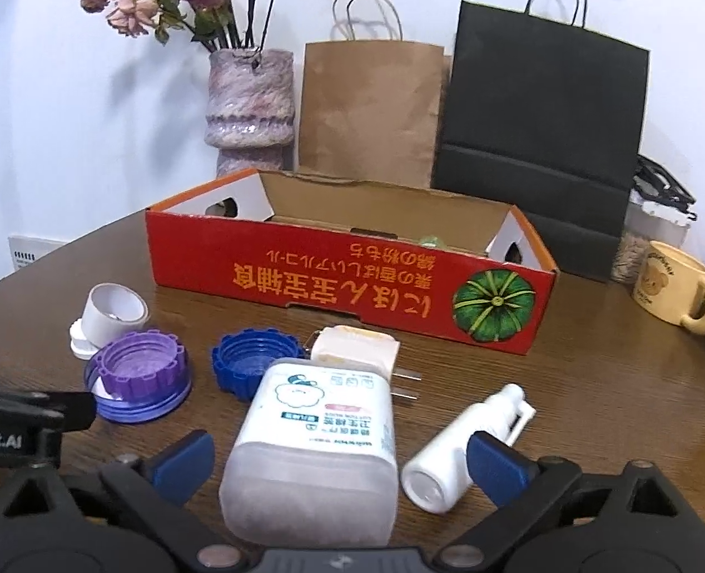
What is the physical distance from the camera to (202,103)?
654 millimetres

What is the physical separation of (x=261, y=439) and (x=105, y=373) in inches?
4.54

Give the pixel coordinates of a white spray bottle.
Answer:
[463,448]

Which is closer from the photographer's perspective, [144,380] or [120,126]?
[144,380]

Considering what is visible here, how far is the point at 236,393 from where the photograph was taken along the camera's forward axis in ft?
0.706

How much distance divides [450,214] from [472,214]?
0.088 feet

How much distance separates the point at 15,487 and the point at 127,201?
0.857 metres

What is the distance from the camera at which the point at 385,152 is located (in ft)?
1.769

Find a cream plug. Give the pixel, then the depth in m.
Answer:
[355,353], 0.206 m

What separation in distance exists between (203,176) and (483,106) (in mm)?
500

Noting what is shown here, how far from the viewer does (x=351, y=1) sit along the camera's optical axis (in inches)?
20.50

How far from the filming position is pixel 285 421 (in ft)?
0.501

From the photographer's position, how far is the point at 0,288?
0.321 meters

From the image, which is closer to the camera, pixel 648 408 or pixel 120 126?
pixel 648 408

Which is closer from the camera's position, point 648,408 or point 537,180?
point 648,408

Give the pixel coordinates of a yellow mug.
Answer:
(674, 289)

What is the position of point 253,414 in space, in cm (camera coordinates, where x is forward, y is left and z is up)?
(15.8, 4.0, -5.1)

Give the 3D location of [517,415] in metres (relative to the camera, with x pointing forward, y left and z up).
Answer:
(0.211, -0.094, -0.071)

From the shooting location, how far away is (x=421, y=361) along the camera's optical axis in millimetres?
275

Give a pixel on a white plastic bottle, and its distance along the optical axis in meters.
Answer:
(314, 448), 0.141 meters

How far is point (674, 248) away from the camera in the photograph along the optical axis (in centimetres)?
43.2
